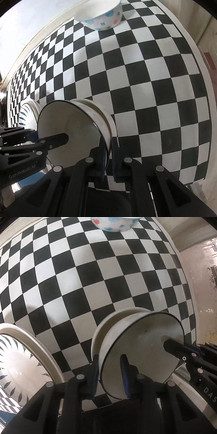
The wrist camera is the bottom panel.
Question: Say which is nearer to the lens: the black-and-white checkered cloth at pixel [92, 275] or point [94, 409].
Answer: That's the black-and-white checkered cloth at pixel [92, 275].

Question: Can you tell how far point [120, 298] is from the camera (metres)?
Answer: Its depth is about 0.181 metres.

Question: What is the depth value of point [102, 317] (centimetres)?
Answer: Estimated at 17.9 centimetres.

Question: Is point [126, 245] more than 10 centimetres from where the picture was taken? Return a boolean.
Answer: true

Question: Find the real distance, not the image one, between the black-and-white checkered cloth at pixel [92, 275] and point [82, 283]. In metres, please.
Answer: 0.023 metres

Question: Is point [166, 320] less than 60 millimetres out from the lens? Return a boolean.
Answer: false

